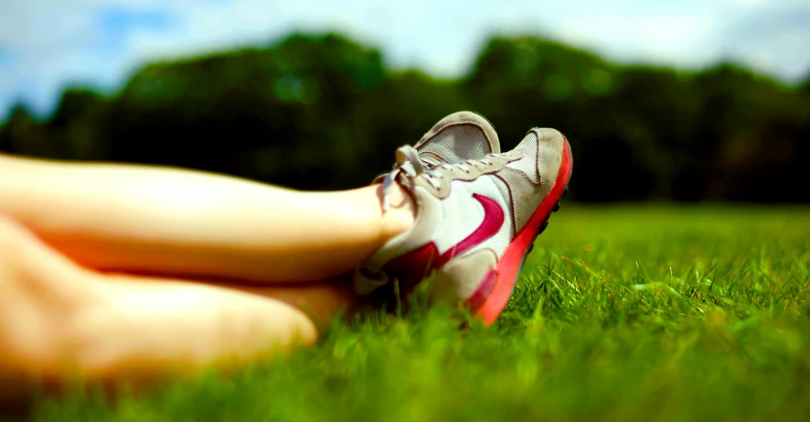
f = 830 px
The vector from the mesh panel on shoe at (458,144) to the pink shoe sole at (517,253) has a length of 200 mm.
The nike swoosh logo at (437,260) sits 1000 mm from the camera.
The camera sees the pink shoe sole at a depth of 1089 mm.
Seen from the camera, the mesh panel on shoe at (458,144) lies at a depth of 1199 mm.
